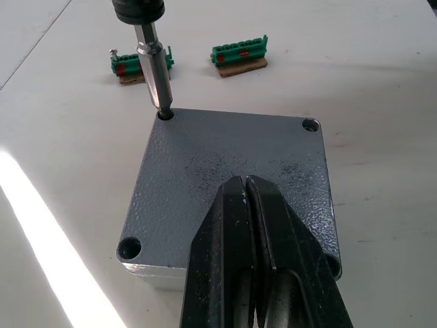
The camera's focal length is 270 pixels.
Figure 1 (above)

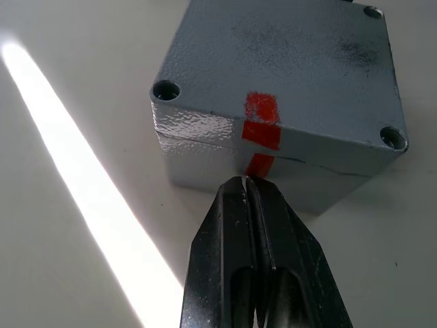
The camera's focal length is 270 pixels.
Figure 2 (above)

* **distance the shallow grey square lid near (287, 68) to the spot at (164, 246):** 78 mm
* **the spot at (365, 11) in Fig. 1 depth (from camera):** 272 mm
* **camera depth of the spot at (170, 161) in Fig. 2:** 96 mm
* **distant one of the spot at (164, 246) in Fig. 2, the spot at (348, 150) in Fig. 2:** the spot at (164, 246) in Fig. 2
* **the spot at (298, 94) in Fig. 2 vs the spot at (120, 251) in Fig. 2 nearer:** the spot at (298, 94) in Fig. 2
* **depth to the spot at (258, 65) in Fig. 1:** 223 mm
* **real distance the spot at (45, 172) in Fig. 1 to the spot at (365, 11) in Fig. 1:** 324 mm
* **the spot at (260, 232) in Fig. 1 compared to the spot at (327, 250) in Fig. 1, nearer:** the spot at (260, 232) in Fig. 1
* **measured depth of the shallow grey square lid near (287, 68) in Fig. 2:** 81 mm
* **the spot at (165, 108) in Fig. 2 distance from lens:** 71 mm
